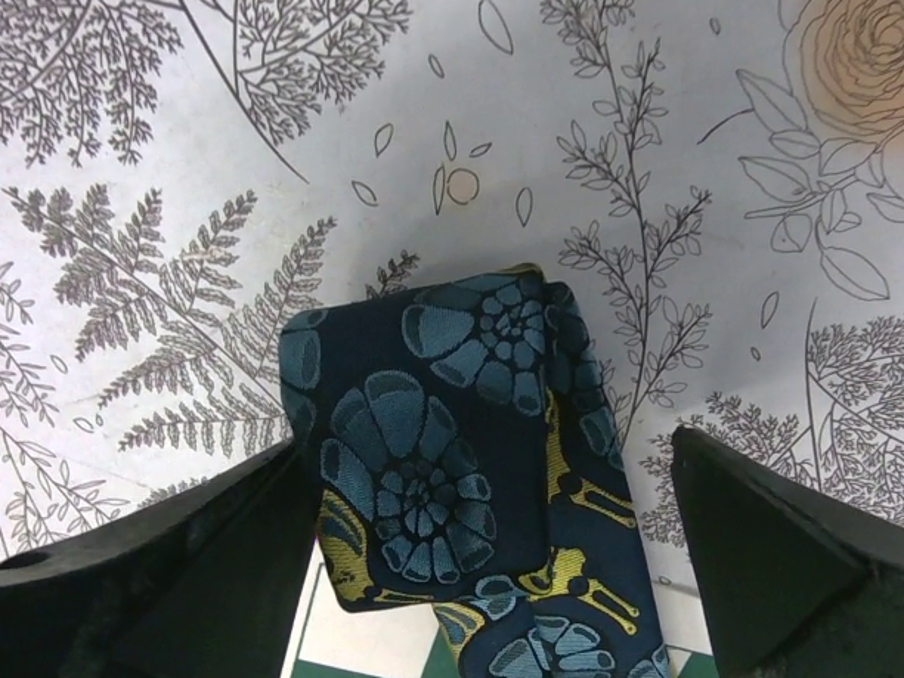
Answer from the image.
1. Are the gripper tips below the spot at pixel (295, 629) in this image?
No.
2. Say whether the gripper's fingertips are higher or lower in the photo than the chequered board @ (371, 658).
The gripper's fingertips are higher in the photo.
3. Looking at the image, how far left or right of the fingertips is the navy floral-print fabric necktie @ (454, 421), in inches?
For the navy floral-print fabric necktie: 0.3 in to the left.
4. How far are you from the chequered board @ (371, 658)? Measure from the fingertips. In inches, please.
The chequered board is 3.5 in away.
